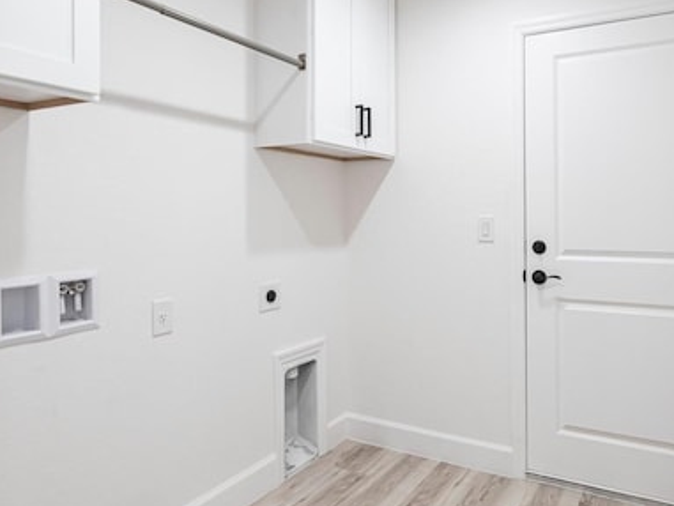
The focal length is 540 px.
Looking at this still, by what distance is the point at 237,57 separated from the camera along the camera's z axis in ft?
7.49

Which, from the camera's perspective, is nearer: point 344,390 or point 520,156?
point 520,156

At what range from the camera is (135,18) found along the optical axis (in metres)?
1.92

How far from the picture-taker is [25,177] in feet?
5.39

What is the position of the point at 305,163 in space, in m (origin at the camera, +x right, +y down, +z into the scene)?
(-0.14, -0.43, 2.63)

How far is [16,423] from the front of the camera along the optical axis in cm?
163

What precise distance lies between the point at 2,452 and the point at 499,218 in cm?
200

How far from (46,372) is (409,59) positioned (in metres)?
2.07

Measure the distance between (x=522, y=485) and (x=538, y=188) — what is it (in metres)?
1.36

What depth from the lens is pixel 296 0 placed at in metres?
2.25

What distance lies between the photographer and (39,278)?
1.67 meters

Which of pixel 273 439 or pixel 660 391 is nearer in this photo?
pixel 660 391

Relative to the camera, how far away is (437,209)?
2.64 metres

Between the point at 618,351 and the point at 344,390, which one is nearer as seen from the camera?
the point at 618,351

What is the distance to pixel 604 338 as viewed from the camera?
221cm

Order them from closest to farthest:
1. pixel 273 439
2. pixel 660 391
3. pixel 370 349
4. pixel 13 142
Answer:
1. pixel 13 142
2. pixel 660 391
3. pixel 273 439
4. pixel 370 349

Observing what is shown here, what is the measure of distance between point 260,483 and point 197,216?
1.18 metres

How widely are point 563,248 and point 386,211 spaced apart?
3.03 feet

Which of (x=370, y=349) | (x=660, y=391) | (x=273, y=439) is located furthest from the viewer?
(x=370, y=349)

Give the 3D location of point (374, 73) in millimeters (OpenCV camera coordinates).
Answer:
(191, -860, 2582)

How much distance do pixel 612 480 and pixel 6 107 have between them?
2580 millimetres

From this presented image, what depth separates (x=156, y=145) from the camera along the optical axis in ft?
6.51

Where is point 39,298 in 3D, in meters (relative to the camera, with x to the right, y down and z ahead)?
(-0.84, 0.13, 1.68)
